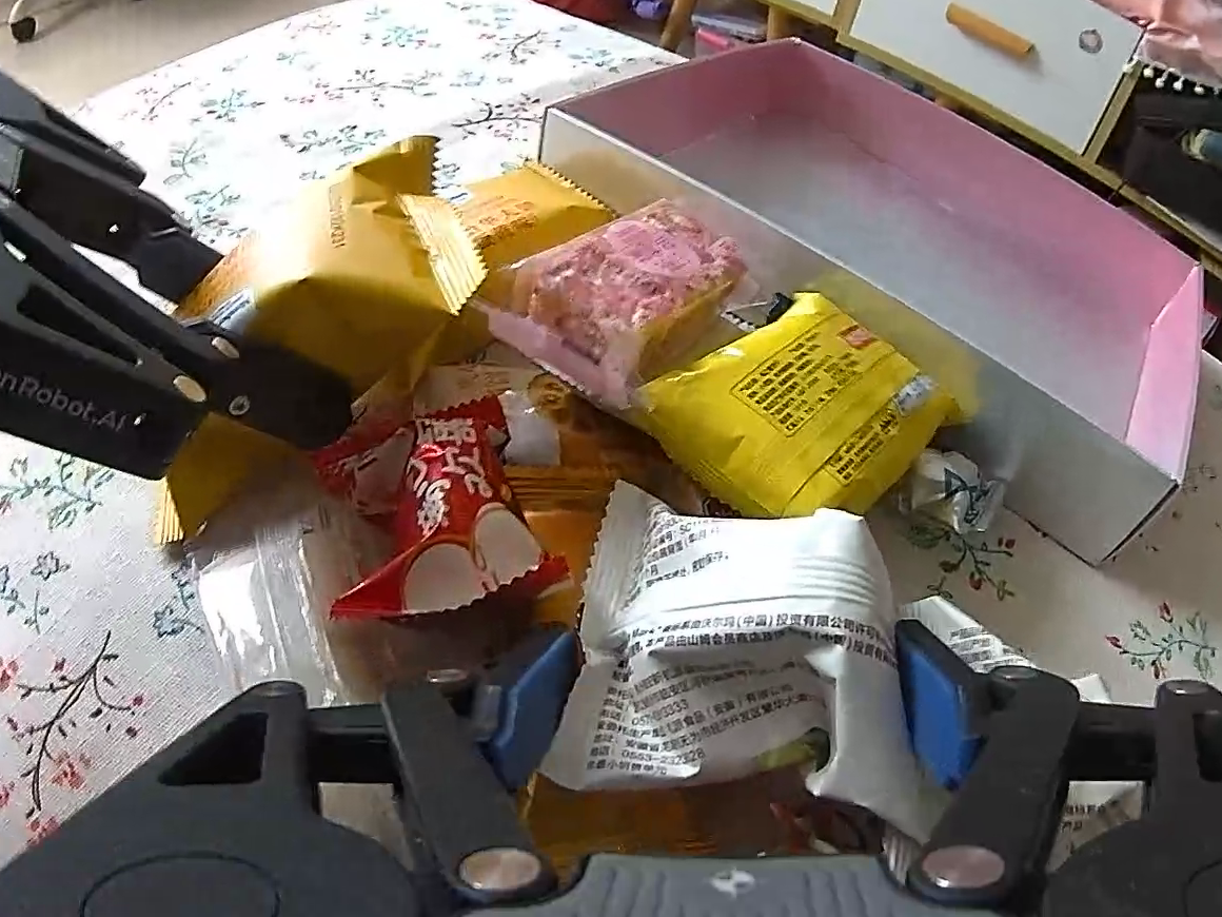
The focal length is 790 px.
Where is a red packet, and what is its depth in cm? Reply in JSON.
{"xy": [453, 522], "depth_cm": 15.3}
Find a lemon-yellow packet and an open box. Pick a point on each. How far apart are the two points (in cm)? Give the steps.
Lemon-yellow packet: at (801, 416), depth ≈ 18.5 cm
Open box: at (1053, 469), depth ≈ 22.9 cm
Gap across the image ≈ 8.5 cm
Depth gap = 22.9 - 18.5 = 4.4 cm
Total distance = √(gap across the image² + depth gap²) = √(8.5² + 4.4²) = 9.6 cm
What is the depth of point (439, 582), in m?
0.15
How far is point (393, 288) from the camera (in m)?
0.15
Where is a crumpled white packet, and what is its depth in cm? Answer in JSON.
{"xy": [737, 648], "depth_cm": 11.6}
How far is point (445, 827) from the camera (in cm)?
6.1
